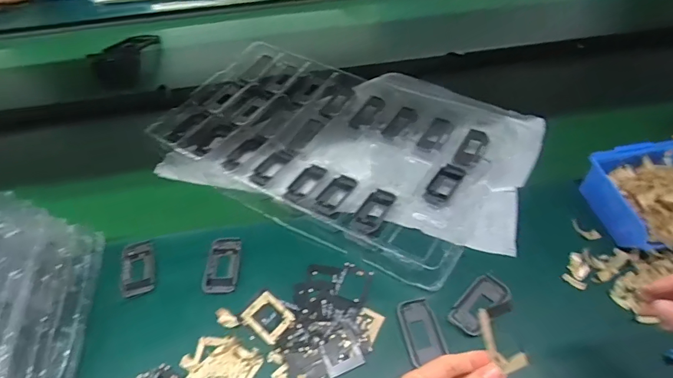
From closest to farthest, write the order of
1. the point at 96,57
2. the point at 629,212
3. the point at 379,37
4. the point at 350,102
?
the point at 629,212 → the point at 350,102 → the point at 96,57 → the point at 379,37

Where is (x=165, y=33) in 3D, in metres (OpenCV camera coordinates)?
(-0.489, -0.444, 1.227)

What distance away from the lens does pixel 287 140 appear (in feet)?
2.210

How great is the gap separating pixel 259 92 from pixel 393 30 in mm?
552

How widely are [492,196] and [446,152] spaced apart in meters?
0.100

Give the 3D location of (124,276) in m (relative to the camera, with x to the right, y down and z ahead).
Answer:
(-0.262, 0.108, 0.532)

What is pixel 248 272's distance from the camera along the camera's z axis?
531 millimetres

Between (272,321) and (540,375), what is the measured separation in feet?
0.954

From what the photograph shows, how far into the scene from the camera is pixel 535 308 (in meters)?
0.491

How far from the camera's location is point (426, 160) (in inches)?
24.53

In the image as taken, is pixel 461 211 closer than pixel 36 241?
No

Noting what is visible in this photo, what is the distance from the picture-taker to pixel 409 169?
624 mm

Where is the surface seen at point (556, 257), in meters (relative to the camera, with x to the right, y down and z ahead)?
(0.267, 0.083, 0.522)

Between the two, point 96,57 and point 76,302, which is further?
point 96,57

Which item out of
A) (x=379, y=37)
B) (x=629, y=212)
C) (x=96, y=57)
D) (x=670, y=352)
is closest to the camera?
(x=670, y=352)

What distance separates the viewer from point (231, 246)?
1.814 feet

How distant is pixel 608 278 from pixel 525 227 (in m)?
0.104

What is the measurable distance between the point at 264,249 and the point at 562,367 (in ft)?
1.188

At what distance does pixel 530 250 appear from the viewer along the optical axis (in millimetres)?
522

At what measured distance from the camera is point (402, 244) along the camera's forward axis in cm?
53.1

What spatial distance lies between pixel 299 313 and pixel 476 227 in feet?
0.817

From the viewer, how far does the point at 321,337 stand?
0.471m
